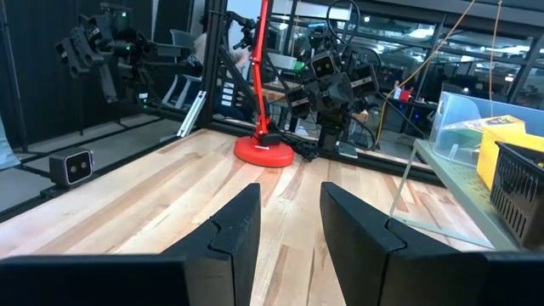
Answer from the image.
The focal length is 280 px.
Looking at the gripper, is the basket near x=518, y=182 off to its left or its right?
Right.

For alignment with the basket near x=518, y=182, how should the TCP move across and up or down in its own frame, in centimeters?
Right: 16.5 cm, then down: 3.4 cm.

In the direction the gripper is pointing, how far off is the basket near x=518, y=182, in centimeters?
Approximately 7.8 cm.

